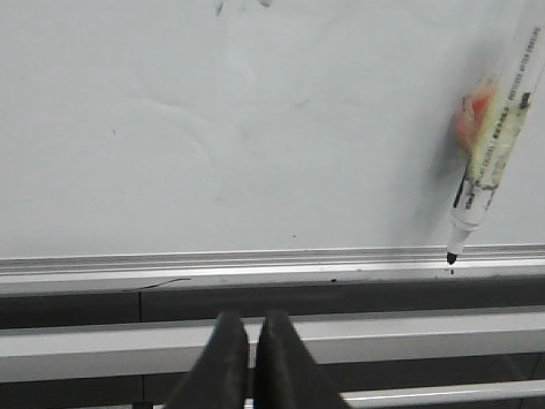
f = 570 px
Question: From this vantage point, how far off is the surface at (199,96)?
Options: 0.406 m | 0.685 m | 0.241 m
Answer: 0.241 m

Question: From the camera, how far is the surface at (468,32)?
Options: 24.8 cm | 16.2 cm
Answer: 24.8 cm

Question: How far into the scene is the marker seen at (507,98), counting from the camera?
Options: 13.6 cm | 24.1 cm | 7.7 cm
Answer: 24.1 cm

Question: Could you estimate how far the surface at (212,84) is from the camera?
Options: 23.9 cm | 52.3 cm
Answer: 23.9 cm

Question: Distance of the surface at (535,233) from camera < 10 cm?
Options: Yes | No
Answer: No

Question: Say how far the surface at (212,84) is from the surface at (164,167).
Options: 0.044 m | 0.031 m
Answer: 0.044 m

